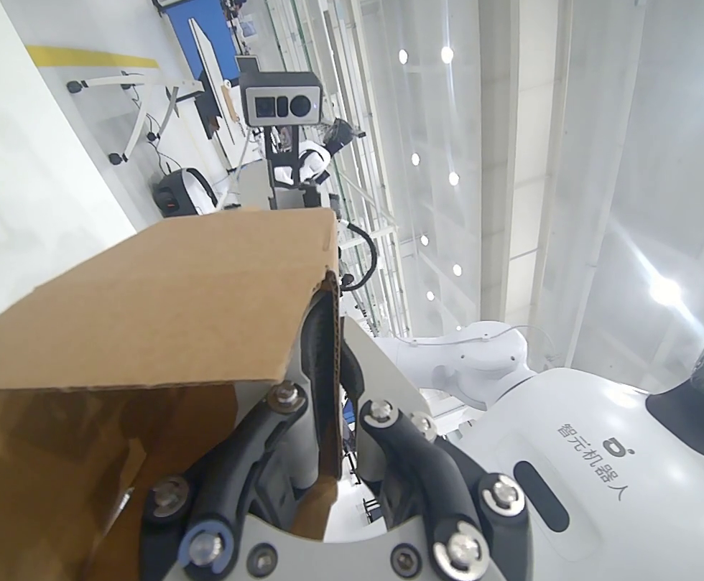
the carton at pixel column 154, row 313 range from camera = 9.3 centimetres
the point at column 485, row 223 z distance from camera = 564.5 centimetres
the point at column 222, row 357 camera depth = 7.5 centimetres
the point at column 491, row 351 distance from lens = 51.4 centimetres
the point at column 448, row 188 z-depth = 585.6 centimetres
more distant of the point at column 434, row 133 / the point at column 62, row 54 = the point at column 434, row 133
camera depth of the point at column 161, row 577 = 5.5 centimetres
